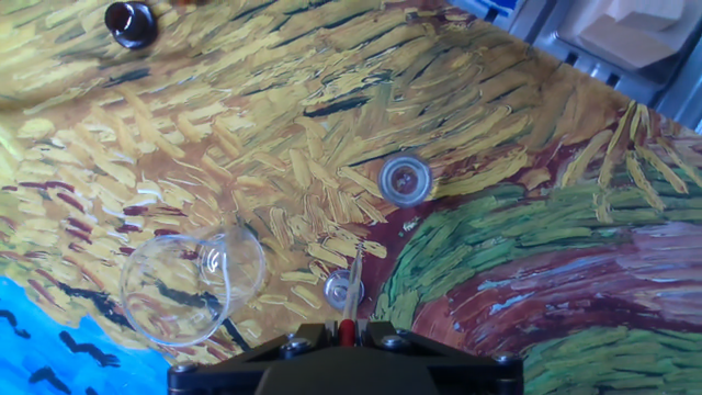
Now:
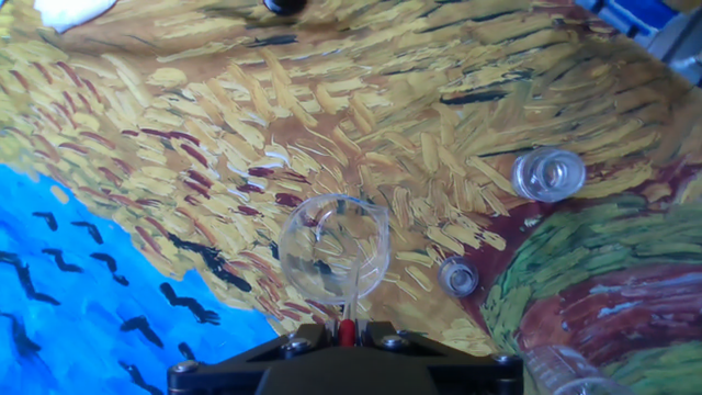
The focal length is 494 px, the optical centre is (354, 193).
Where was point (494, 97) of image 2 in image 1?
[356, 103]
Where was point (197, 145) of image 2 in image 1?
[73, 192]
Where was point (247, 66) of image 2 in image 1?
[108, 106]
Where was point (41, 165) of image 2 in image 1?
out of view
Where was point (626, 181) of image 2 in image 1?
[501, 171]
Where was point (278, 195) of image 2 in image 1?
[156, 232]
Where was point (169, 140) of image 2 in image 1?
[46, 191]
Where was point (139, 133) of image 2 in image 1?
[18, 187]
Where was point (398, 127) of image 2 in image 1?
[266, 147]
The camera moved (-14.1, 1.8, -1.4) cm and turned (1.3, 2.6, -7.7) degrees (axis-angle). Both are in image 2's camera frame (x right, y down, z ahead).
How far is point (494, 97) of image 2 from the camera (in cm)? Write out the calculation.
In image 1: (356, 103)
Lens distortion: small
Without the rotation = (356, 103) rotated by (-1.3, -2.6, 7.7) degrees = (345, 114)
Disparity in x = 345 − 494 = -149 px
Pixels from centre = 345 − 354 = -9 px
Depth = (focal length × move right − pixels from centre × move ahead) / disparity = (494 × (-14.1) − (-9) × (-1.4)) / (-149) = (-6965.4 − 12.6) / (-149) = -6978 / (-149) = 46.8 cm
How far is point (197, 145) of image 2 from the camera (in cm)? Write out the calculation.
In image 1: (73, 192)
Lens distortion: small
Without the rotation = (73, 192) rotated by (-1.3, -2.6, 7.7) degrees = (45, 163)
Disparity in x = 45 − 197 = -152 px
Pixels from centre = 45 − 354 = -309 px
Depth = (focal length × move right − pixels from centre × move ahead) / disparity = (494 × (-14.1) − (-309) × (-1.4)) / (-152) = (-6965.4 − 432.6) / (-152) = -7398 / (-152) = 48.7 cm
